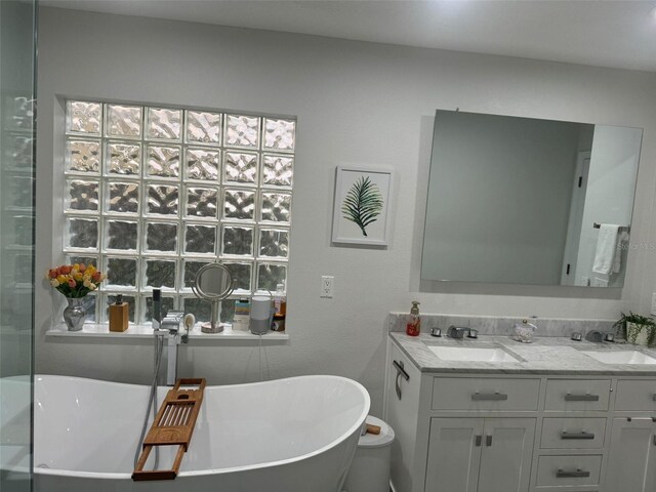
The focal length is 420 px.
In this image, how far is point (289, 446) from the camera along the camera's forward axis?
6.86 ft

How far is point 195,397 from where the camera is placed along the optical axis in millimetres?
2070

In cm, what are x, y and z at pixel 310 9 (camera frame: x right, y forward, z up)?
(-8, 191, 108)

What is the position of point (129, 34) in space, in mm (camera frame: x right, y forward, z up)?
(-1000, 2111, 1067)

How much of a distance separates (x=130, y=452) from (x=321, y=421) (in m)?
0.94

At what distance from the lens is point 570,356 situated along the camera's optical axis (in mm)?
2133

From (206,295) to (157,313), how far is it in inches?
10.2

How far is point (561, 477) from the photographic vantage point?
1955 millimetres

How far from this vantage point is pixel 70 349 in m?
2.22

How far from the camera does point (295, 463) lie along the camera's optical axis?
5.07 ft

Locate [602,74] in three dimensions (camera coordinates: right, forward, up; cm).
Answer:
(157, 239, 98)

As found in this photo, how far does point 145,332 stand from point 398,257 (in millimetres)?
1453

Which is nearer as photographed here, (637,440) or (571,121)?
(637,440)

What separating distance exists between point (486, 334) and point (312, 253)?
1.12m

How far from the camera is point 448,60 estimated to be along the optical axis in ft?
7.52

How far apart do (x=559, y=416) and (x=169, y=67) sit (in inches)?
100

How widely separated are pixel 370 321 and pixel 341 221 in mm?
593

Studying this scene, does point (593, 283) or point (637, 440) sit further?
point (593, 283)

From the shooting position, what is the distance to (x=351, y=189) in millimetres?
2299

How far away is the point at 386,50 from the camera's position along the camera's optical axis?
2256 mm
